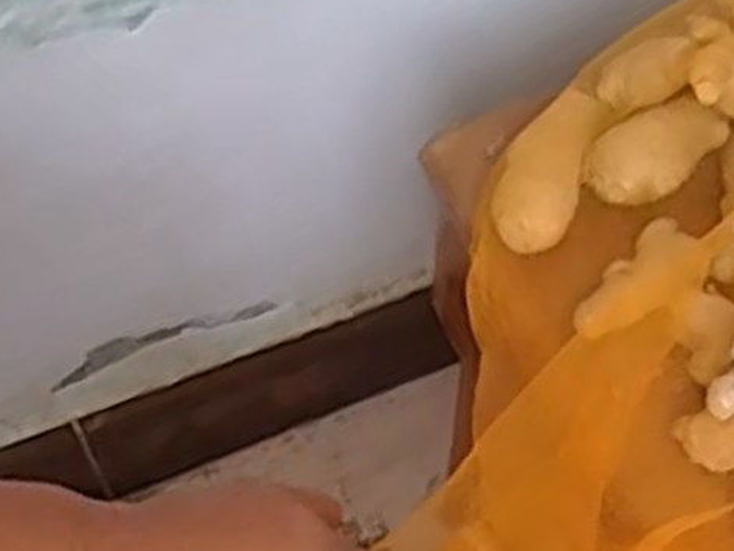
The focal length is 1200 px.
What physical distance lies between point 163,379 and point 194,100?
24.7 centimetres

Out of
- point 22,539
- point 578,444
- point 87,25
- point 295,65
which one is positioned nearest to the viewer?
point 22,539

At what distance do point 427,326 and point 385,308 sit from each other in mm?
61

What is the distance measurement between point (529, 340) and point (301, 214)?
0.30m

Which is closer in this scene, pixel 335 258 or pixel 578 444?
pixel 578 444

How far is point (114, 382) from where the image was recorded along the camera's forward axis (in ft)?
2.73

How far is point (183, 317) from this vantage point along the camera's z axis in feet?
2.69

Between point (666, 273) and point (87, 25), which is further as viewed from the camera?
point (87, 25)

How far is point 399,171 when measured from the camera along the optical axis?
789mm

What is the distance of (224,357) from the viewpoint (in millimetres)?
850

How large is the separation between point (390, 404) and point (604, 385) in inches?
20.81

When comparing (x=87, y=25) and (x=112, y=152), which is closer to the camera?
(x=87, y=25)

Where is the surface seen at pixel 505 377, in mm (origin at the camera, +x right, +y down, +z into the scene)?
(60, 45, 523)

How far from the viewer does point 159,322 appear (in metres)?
0.81

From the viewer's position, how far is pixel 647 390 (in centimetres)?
46.9

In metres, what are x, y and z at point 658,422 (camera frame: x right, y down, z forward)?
(0.115, 0.058, 0.466)

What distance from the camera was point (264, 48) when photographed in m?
0.66

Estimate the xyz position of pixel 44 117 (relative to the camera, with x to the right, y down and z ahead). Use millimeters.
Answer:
(-167, -82, 640)

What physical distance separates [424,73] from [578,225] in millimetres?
242

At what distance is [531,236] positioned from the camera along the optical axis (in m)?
0.51

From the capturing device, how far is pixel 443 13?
688 millimetres

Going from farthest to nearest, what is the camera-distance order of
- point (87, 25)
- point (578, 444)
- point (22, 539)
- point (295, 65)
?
point (295, 65)
point (87, 25)
point (578, 444)
point (22, 539)

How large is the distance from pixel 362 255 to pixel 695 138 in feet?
1.15
